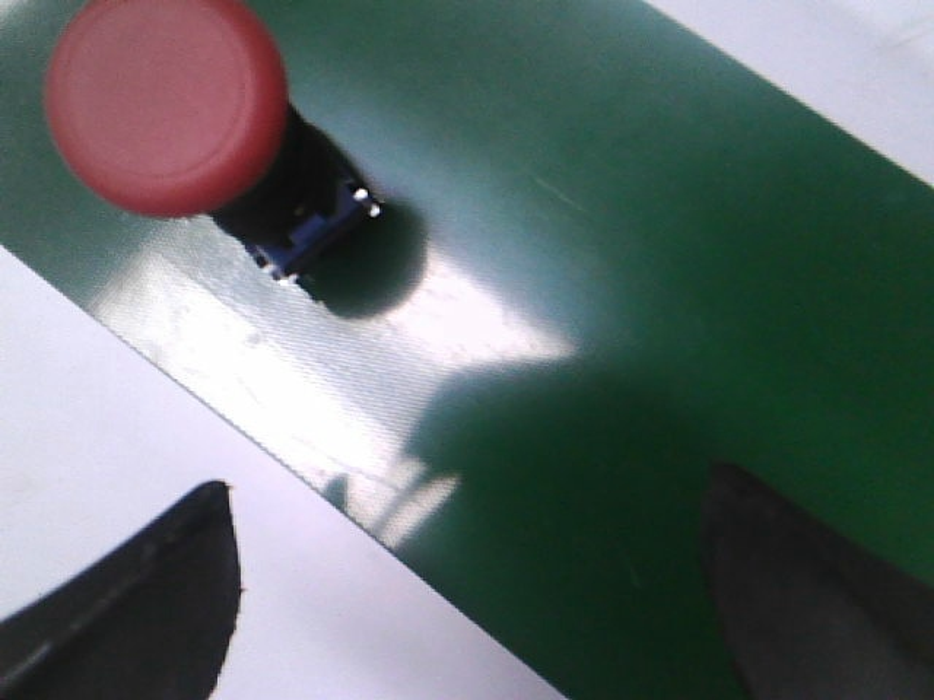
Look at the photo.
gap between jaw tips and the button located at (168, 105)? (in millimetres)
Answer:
79
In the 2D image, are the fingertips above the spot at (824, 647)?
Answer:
yes
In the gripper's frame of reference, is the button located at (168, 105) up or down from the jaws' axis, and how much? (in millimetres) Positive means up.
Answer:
65
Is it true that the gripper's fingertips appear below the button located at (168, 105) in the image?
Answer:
yes
